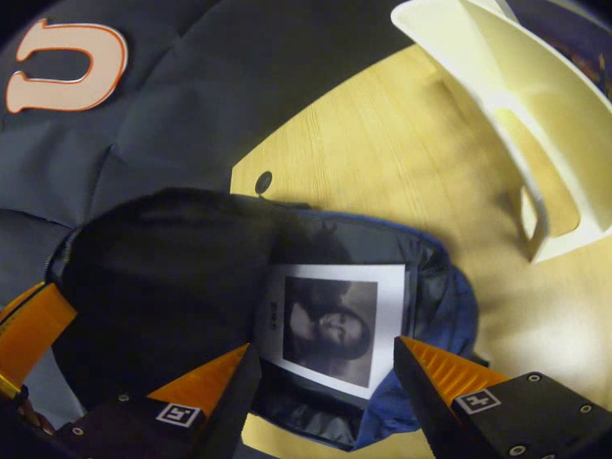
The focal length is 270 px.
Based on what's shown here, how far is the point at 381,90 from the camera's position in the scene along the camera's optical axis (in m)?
0.37

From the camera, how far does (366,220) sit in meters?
0.29

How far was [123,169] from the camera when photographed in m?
0.50

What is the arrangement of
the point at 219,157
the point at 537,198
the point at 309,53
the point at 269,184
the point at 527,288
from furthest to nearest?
the point at 219,157 > the point at 269,184 > the point at 309,53 > the point at 527,288 > the point at 537,198

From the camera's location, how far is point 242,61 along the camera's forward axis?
343 mm

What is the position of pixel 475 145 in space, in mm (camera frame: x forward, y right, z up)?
(253, 202, 116)

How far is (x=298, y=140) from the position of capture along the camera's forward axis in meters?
0.49

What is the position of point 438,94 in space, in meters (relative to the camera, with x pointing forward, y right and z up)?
(0.298, 0.189, 0.224)

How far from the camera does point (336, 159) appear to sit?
41.1cm

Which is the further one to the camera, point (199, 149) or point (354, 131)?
point (199, 149)

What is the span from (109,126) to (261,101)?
32.7 cm

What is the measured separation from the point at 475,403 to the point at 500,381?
25 millimetres

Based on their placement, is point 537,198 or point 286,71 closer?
point 537,198

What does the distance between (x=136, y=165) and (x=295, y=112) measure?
39.4 cm

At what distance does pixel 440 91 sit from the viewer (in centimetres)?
29.6

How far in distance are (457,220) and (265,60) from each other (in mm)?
400

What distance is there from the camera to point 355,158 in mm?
382

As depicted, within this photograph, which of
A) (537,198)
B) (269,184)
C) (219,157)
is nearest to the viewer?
(537,198)

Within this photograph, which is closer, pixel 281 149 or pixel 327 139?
pixel 327 139

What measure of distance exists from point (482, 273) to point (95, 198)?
0.75m

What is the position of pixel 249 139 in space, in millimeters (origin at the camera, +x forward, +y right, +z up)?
(556, -128, 232)

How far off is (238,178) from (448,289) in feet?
1.76

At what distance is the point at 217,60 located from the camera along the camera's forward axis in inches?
12.90
